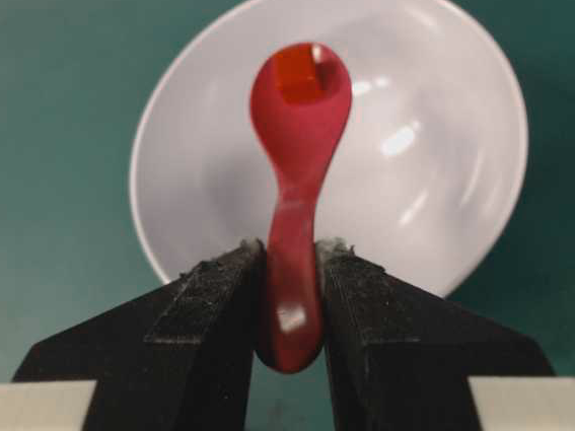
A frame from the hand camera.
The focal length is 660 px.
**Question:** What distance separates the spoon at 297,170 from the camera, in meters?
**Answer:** around 0.169 m

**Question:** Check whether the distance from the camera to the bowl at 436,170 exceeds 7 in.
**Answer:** yep

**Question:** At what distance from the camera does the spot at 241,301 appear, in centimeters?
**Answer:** around 11.7 cm

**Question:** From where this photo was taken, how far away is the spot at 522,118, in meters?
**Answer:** around 0.239 m

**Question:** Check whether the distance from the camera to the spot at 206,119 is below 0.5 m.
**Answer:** yep

